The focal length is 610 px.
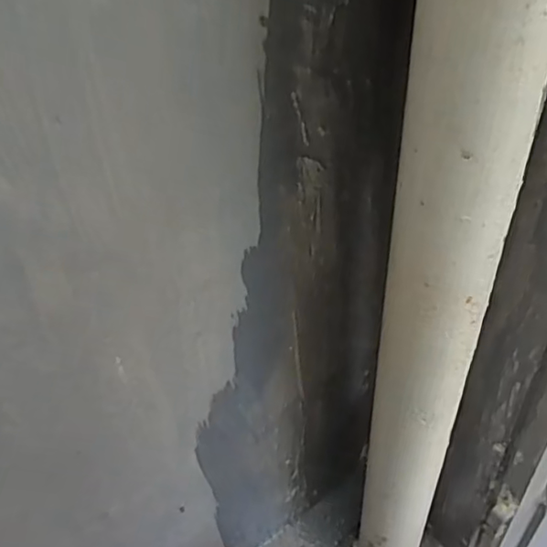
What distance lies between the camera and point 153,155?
1.228 feet

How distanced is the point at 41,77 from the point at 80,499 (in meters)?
0.332

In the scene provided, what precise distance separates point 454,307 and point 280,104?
0.589 feet

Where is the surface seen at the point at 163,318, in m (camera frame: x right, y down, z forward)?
(-0.080, 0.034, 0.448)

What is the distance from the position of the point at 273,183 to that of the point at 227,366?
16.9 centimetres

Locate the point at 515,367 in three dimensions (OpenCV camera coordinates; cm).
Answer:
(21.0, 8.1, 50.9)

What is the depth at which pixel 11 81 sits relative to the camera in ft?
1.009

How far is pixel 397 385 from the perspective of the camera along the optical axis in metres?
0.487

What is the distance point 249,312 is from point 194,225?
0.355ft

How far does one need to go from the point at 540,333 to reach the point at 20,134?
388mm

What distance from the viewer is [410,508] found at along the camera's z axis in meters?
0.627

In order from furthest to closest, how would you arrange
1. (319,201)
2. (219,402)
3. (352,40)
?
(219,402), (319,201), (352,40)

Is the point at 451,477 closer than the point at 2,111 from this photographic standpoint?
No

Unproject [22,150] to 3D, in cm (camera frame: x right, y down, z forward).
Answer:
(-12.7, -6.1, 32.5)

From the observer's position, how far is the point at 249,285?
48.8 cm

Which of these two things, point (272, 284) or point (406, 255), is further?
point (272, 284)

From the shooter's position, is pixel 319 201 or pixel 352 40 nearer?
pixel 352 40

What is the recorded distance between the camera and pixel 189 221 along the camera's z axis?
1.378 ft

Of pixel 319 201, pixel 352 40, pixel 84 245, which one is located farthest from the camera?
pixel 319 201

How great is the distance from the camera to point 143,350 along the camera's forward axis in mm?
452

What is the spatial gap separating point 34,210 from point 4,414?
146 millimetres

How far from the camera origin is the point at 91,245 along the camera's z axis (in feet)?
1.240

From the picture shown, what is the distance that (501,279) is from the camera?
476 millimetres
